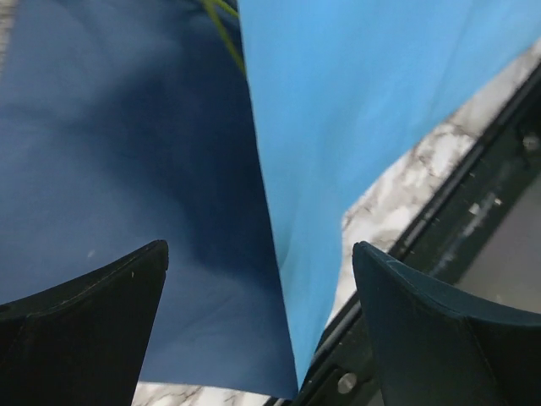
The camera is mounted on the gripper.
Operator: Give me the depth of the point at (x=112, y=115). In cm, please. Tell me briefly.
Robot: Close to 23.8 centimetres.
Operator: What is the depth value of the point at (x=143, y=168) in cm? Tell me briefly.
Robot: It's about 25.4 centimetres away.
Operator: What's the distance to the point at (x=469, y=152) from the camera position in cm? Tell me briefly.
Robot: 43.2 centimetres from the camera.
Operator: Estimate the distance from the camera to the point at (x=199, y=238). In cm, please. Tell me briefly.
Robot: The point at (x=199, y=238) sits about 28.2 centimetres away.
